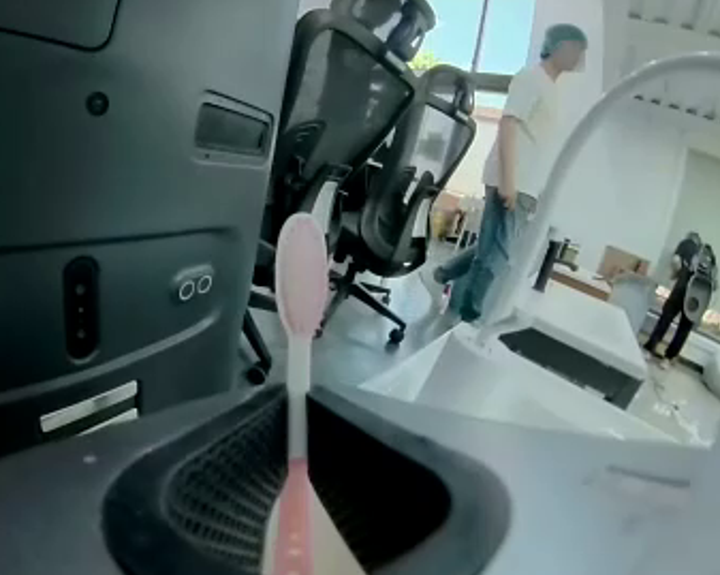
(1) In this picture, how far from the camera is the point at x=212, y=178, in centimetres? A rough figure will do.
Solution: 26 cm
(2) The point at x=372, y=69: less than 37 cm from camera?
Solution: No
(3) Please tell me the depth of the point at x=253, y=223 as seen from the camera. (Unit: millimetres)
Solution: 363 mm
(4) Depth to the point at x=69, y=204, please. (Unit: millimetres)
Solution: 151 mm
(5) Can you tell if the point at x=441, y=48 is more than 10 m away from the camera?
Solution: No
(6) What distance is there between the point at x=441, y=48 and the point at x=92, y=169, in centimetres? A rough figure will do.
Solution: 631 cm
